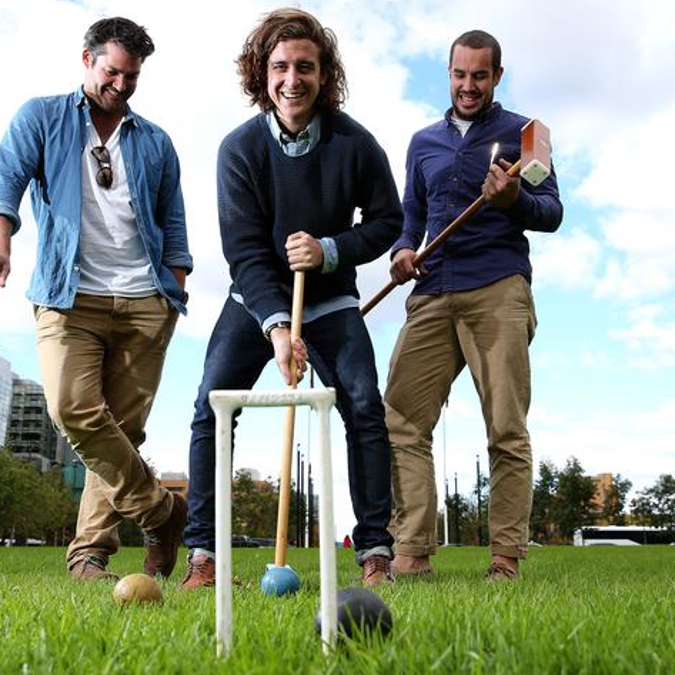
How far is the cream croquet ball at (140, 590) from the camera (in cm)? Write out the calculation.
Edges: (112, 591), (161, 588)
Actual size ≈ 16.7 cm
Size in the image = √((161 - 112)² + (591 - 588)²) = 49 px
Focal length ≈ 920 px
Distance from the camera = focal length × actual size / size in the image = 920 × 16.7 / 49 = 313.6 cm
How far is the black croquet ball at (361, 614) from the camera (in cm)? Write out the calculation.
Edges: (336, 615), (392, 615)
Actual size ≈ 13.2 cm
Size in the image = 392 - 336 = 56 px
Distance from the camera = focal length × actual size / size in the image = 920 × 13.2 / 56 = 216.9 cm
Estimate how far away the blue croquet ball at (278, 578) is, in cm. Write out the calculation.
Edges: (260, 582), (301, 582)
Actual size ≈ 15.4 cm
Size in the image = 301 - 260 = 41 px
Distance from the camera = focal length × actual size / size in the image = 920 × 15.4 / 41 = 345.6 cm
